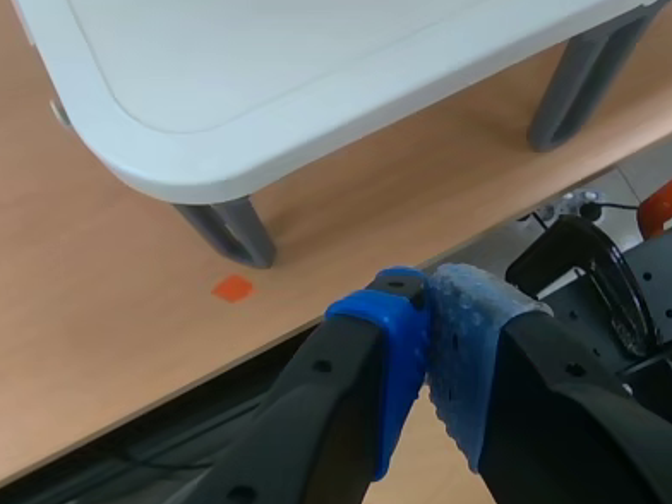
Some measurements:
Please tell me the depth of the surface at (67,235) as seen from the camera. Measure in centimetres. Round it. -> 51 cm, roughly.
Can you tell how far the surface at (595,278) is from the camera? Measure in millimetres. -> Depth: 462 mm.
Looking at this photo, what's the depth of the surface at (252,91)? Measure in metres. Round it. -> Roughly 0.29 m from the viewpoint.
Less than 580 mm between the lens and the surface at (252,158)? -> yes
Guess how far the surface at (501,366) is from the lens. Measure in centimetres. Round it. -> Roughly 10 cm from the viewpoint.
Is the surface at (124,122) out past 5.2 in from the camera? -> yes
